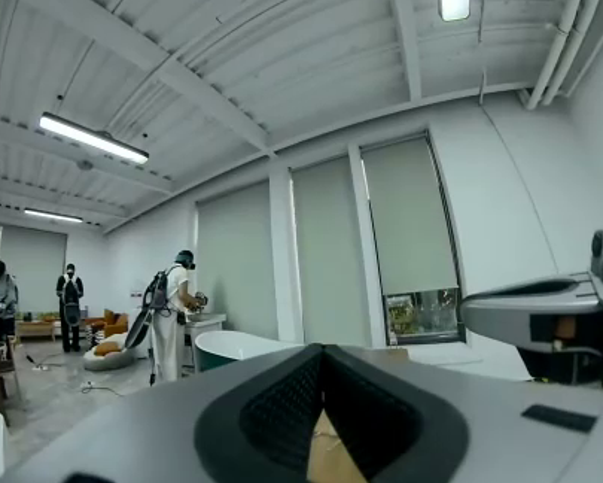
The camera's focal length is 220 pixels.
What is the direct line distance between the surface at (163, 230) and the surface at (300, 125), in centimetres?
291 cm.
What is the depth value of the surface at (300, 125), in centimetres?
228 cm.
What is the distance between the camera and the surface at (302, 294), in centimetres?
243 cm.
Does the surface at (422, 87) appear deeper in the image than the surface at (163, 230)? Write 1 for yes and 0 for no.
0
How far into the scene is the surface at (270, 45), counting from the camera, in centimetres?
139 cm.
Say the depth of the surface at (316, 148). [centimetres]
243 cm.
